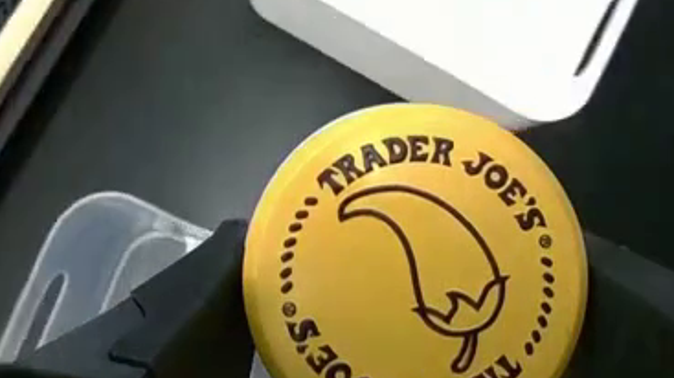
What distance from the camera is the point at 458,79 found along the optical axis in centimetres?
26.3

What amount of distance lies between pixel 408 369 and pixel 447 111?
0.036 metres

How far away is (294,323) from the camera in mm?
82

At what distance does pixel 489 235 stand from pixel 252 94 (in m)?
0.277

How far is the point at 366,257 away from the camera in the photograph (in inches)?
3.21

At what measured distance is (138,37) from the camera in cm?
34.2

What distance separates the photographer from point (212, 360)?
7.7 cm

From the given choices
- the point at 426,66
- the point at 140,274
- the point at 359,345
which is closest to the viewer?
the point at 359,345

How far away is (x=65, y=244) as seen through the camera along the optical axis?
254 millimetres

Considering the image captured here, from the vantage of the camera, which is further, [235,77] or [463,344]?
[235,77]

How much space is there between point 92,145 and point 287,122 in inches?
4.33

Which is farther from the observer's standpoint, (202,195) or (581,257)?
(202,195)

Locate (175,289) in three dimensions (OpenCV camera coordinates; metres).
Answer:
(-0.021, 0.013, 0.077)

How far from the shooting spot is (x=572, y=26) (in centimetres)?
32.4

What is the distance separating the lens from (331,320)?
82mm

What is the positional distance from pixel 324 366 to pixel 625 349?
39 millimetres

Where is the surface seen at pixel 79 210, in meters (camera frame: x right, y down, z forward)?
(-0.106, 0.008, 0.247)

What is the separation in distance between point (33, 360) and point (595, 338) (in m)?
0.070

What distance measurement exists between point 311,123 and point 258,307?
0.869ft

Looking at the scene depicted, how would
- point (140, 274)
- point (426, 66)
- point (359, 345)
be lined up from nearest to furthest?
1. point (359, 345)
2. point (426, 66)
3. point (140, 274)

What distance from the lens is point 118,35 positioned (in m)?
0.341

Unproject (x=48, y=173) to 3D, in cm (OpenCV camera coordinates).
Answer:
(-16.0, -0.9, 32.9)
